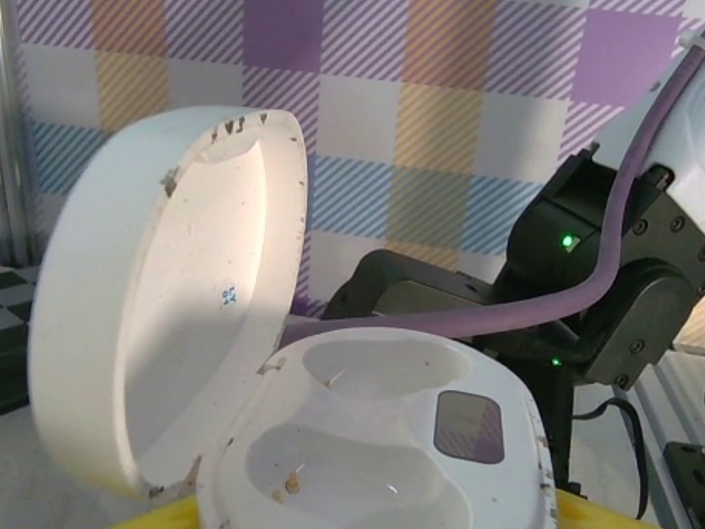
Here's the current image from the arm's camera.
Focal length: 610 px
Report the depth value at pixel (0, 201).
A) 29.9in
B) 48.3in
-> A
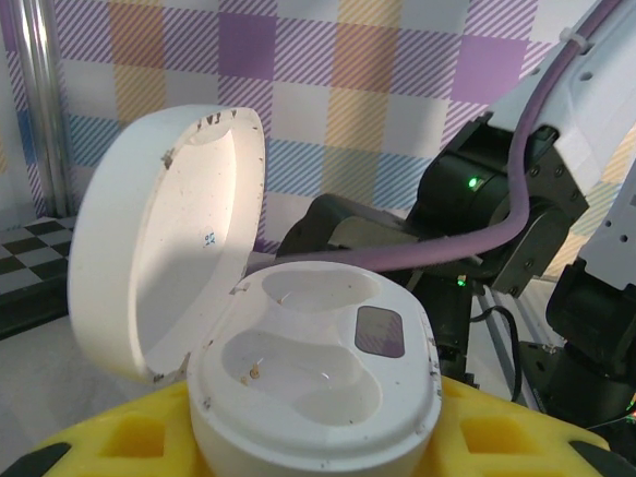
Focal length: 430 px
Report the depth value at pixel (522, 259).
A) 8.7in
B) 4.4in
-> A
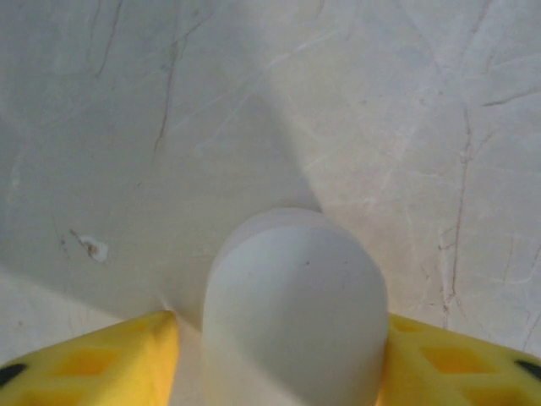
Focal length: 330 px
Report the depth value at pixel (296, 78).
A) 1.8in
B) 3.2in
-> B
